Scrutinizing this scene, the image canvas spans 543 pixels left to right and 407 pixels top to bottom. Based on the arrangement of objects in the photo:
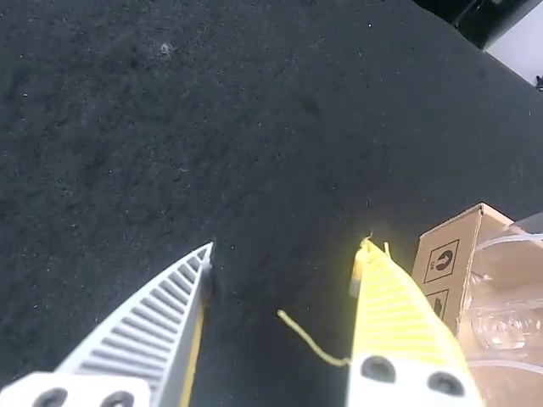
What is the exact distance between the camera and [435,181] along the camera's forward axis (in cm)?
28.2

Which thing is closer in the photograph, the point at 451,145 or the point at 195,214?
the point at 195,214

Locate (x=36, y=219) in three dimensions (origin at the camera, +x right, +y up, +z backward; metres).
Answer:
(-0.110, -0.010, -0.190)

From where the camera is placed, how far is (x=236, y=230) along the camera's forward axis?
0.219m

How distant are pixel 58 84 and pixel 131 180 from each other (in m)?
0.072

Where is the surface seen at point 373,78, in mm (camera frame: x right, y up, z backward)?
(89, 96, -307)

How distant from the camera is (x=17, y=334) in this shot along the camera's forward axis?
16.9 cm

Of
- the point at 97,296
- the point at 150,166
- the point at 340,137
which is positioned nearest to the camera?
the point at 97,296

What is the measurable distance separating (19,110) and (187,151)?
9.1cm

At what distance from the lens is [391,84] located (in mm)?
311

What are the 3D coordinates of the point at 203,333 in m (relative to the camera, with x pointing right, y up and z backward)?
(-0.029, -0.066, -0.192)

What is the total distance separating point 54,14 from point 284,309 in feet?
0.744

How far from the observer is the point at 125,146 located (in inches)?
8.66

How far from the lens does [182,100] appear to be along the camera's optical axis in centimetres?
24.4

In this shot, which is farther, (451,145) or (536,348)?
(451,145)

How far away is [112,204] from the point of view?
0.204 metres

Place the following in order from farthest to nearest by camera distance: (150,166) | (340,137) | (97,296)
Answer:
(340,137) > (150,166) > (97,296)

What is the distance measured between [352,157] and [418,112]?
0.083m

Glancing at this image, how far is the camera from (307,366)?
20.1 centimetres

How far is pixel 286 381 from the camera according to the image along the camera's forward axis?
0.194m

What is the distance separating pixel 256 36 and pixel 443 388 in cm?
26.6

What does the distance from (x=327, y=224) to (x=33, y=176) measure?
0.542ft

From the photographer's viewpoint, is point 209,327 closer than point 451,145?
Yes
